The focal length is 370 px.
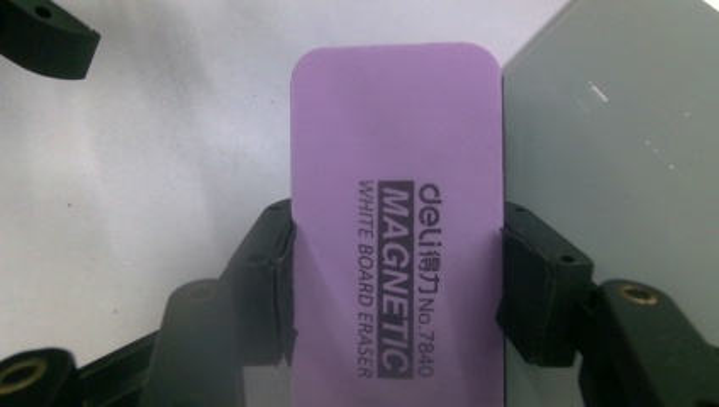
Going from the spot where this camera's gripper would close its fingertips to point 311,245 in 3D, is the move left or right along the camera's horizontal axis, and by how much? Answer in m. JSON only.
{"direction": "left", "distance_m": 0.019}

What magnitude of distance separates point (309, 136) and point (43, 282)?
4.57 inches

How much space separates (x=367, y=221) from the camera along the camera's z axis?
3.12 inches

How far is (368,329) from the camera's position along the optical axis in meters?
0.08

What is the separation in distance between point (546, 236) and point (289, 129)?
0.466ft

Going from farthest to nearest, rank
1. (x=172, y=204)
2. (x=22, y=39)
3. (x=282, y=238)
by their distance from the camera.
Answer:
(x=172, y=204), (x=22, y=39), (x=282, y=238)

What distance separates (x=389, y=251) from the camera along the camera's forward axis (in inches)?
3.15

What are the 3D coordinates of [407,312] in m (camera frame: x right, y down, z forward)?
(0.011, 0.024, 0.081)

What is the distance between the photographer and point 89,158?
0.15 m

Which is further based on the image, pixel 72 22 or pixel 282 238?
pixel 72 22

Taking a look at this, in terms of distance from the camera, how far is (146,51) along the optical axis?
0.637 ft

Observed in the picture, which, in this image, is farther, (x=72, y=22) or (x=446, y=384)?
(x=72, y=22)

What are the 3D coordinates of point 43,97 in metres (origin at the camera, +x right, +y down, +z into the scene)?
(-0.142, -0.048, 0.165)

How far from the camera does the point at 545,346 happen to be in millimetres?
68

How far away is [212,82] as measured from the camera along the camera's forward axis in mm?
194

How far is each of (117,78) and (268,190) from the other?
0.10 m

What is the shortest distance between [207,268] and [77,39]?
0.274 ft

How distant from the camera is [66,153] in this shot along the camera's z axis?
0.15m

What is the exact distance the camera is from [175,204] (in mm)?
152

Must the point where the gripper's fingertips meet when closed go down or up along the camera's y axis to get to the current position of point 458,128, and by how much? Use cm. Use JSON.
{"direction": "up", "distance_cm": 2.2}

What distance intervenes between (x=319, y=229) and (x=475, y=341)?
4.2 cm

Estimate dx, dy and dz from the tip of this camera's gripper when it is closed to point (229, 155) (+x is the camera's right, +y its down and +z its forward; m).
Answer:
(-0.069, -0.029, 0.059)

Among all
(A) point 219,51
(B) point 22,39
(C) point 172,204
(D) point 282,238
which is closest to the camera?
(D) point 282,238

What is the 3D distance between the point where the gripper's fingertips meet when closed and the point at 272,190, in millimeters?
74

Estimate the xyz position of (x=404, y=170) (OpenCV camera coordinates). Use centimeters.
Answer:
(1.0, -0.7, 7.7)

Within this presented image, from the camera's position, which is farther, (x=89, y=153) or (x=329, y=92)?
(x=89, y=153)

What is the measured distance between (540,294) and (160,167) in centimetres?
15.5
